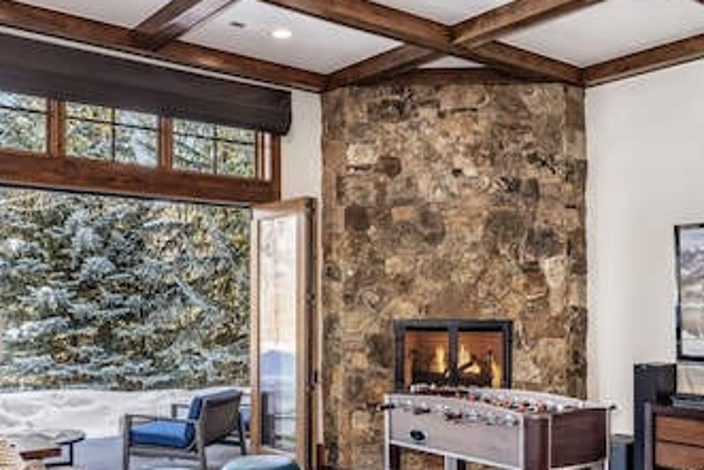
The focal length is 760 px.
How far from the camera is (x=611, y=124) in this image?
6125 millimetres

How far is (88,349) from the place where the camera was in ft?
31.0

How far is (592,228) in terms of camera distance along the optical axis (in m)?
6.21

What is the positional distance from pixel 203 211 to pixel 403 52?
5.16 meters

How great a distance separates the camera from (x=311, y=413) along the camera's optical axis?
5.93m

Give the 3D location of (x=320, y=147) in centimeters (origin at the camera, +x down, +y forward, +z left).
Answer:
(-71, 647, 26)

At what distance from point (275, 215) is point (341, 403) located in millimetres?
1608

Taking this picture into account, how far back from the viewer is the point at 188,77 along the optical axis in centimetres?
582

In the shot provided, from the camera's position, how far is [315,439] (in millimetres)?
6061

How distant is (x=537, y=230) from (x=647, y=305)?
103cm

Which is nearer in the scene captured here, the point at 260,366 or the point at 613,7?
the point at 613,7

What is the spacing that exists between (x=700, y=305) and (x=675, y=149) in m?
1.19

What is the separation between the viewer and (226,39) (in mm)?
5578

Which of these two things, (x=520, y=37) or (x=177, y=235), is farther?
(x=177, y=235)

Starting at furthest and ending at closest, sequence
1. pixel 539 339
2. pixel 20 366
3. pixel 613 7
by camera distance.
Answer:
1. pixel 20 366
2. pixel 539 339
3. pixel 613 7

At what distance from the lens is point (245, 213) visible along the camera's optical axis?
10.2 m

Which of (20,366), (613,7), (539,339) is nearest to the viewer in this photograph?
(613,7)

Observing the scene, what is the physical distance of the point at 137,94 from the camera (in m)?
5.57

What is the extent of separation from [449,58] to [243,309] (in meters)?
5.37

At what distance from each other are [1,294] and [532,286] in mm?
6381

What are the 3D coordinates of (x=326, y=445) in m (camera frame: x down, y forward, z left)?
(1.73, 6.13, 0.21)

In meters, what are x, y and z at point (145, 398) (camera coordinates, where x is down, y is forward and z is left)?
(2.06, 9.48, 2.57)

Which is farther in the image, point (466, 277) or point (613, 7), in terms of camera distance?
point (466, 277)
